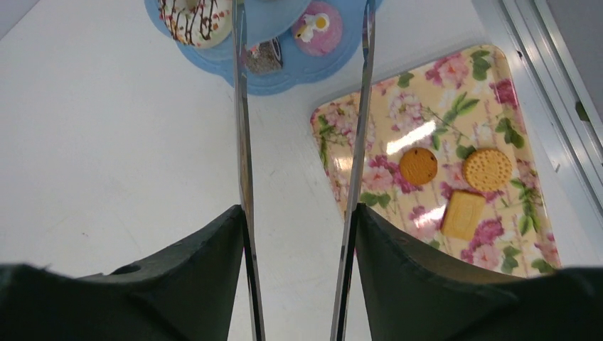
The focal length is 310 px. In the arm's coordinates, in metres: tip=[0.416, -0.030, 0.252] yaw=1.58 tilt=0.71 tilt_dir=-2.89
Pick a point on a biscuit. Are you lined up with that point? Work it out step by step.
Biscuit: pixel (417, 161)
Going straight down, the gripper lands at: (338, 151)
Gap right in the image ≈ 0.091 m
Gap up in the image ≈ -0.008 m
Image right, in the arm's axes = (cos(yaw), sin(yaw)) = (cos(1.58), sin(1.58)) = (-0.009, 1.000)
Image up, in the arm's axes = (-sin(yaw), cos(yaw)) = (-1.000, -0.009)
Move = gap right × image right + gap up × image up = 0.091 × (-0.009, 1.000) + (-0.008) × (-1.000, -0.009) = (0.007, 0.091) m
Goal = tip + move = (0.416, -0.030) + (0.007, 0.091) = (0.423, 0.061) m
Distance to move = √(0.007² + 0.091²) = 0.091 m
Lined up (within 0.02 m)? 0.091 ≥ 0.02, so no
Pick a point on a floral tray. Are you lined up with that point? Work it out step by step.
Floral tray: pixel (444, 106)
Going straight down, the gripper lands at: (338, 151)
Gap right in the image ≈ 0.116 m
Gap up in the image ≈ 0.054 m
Image right, in the arm's axes = (cos(yaw), sin(yaw)) = (cos(1.58), sin(1.58)) = (-0.009, 1.000)
Image up, in the arm's axes = (-sin(yaw), cos(yaw)) = (-1.000, -0.009)
Move = gap right × image right + gap up × image up = 0.116 × (-0.009, 1.000) + 0.054 × (-1.000, -0.009) = (-0.055, 0.116) m
Goal = tip + move = (0.416, -0.030) + (-0.055, 0.116) = (0.361, 0.086) m
Distance to move = √((-0.055)² + 0.116²) = 0.128 m
Lined up (within 0.02 m)? 0.128 ≥ 0.02, so no
